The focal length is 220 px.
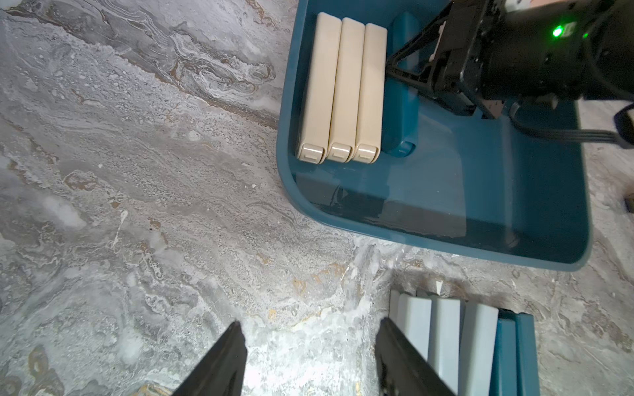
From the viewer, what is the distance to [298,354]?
0.203m

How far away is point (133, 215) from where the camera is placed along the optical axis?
184mm

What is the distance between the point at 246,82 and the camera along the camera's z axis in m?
0.230

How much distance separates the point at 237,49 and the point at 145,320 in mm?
251

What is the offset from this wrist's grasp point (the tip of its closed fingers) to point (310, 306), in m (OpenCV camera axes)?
(-0.002, 0.044, 0.117)

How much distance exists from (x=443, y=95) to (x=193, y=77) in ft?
0.734

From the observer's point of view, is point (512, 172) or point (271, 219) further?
point (512, 172)

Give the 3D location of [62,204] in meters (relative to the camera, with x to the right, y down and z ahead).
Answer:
(-0.194, 0.002, 0.172)

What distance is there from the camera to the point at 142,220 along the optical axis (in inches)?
7.28

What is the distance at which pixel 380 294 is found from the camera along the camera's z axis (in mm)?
234

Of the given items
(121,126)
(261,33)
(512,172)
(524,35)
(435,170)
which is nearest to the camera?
(524,35)

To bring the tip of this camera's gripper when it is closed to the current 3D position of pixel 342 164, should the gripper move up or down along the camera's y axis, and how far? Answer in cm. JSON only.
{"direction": "up", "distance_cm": 8.8}

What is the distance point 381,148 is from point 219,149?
6.50 inches

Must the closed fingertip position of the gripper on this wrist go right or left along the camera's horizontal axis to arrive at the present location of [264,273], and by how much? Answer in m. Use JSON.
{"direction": "left", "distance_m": 0.044}

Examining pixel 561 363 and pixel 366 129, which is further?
pixel 561 363

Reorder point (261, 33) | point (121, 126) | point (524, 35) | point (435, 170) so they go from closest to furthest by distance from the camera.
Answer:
point (524, 35) → point (121, 126) → point (261, 33) → point (435, 170)

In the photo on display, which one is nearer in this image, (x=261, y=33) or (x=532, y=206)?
(x=261, y=33)

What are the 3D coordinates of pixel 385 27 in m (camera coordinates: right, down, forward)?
(0.083, -0.183, 0.250)

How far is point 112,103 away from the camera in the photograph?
193 mm

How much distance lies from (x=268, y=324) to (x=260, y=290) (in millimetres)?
28

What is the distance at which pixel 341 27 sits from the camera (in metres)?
0.232

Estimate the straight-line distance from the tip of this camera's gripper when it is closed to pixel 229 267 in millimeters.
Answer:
126

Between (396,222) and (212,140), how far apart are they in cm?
20.7

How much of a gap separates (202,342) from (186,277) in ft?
0.172

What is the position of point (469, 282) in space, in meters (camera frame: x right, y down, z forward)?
(0.191, 0.091, 0.269)

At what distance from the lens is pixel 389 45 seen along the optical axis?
0.251m

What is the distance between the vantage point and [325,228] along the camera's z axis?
0.229 metres
